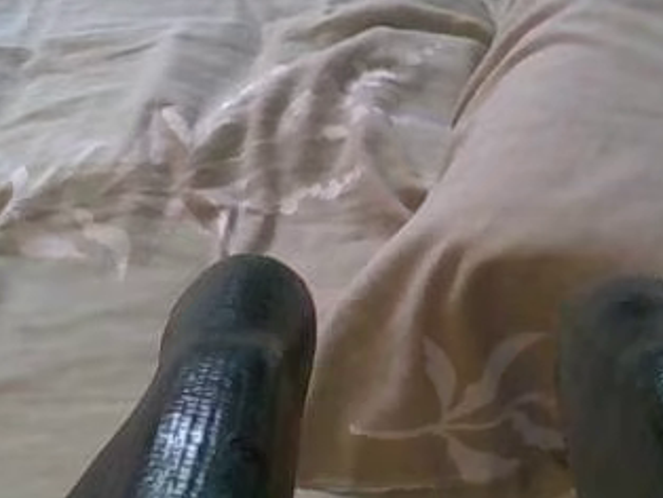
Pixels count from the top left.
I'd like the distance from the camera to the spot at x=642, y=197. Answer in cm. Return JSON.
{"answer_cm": 27}
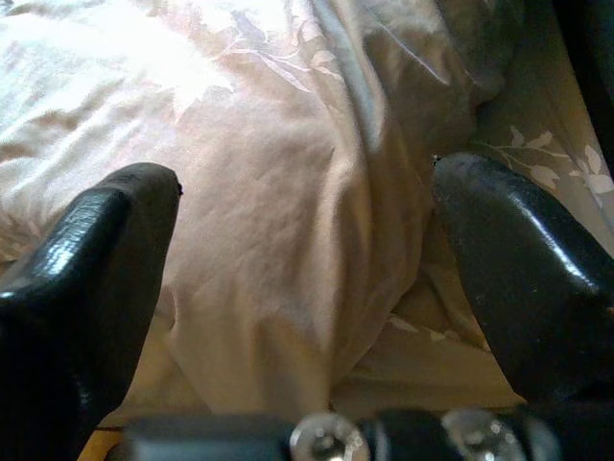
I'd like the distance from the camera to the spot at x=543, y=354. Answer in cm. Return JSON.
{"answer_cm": 6}
